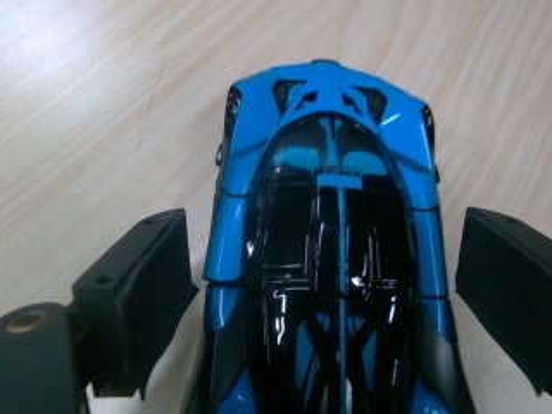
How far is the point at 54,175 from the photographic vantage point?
0.13 meters

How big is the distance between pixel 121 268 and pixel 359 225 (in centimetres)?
4.7

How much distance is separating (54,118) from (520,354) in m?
0.16

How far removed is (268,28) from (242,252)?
12.1 cm

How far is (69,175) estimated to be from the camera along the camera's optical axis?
0.13m

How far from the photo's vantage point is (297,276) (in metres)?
0.07

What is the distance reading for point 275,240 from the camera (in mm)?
79

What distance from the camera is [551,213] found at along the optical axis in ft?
0.44

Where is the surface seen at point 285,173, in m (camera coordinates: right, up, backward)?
(0.002, 0.008, -0.085)

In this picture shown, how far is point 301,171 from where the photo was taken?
0.09 meters

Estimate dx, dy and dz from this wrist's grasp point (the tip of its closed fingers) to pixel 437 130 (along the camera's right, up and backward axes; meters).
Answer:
(0.051, 0.038, -0.032)

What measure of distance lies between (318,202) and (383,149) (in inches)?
0.95

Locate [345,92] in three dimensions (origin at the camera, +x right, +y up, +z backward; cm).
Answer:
(1.8, 3.0, -9.8)

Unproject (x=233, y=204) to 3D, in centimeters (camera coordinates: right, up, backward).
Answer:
(-0.9, 0.1, -8.4)

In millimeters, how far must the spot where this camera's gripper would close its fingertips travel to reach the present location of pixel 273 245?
37

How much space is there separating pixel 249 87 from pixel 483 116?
0.346 ft

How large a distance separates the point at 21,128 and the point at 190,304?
0.10 meters

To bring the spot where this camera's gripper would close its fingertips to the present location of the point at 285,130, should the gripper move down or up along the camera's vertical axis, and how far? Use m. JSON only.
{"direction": "up", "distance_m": 0.026}

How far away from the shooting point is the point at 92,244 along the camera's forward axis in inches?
4.73

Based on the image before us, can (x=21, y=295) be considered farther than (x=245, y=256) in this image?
Yes

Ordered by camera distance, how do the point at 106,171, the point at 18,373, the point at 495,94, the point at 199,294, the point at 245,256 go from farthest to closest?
1. the point at 495,94
2. the point at 106,171
3. the point at 199,294
4. the point at 245,256
5. the point at 18,373

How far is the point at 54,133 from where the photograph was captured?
0.14 metres

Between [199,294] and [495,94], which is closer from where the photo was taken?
[199,294]

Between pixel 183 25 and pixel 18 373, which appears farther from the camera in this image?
pixel 183 25

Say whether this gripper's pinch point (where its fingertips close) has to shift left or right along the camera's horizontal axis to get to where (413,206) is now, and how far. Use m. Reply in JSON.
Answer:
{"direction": "right", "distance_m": 0.019}

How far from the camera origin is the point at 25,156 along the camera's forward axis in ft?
0.43

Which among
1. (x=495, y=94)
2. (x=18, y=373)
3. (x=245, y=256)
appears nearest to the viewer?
(x=18, y=373)
